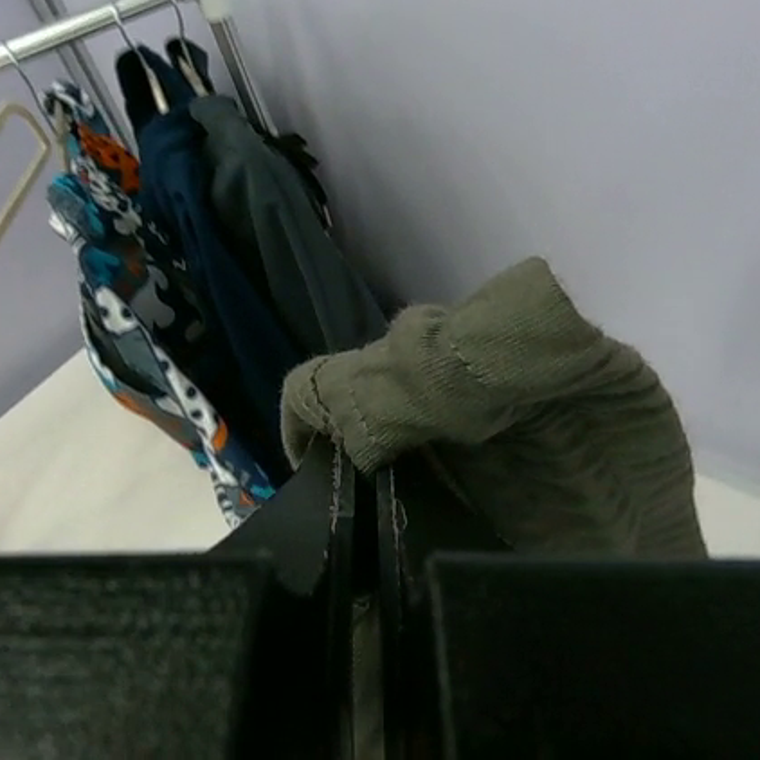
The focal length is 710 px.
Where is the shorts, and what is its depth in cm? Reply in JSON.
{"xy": [532, 384], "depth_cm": 10.6}
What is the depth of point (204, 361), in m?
0.536
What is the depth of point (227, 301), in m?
0.519
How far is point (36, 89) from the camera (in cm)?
91.8
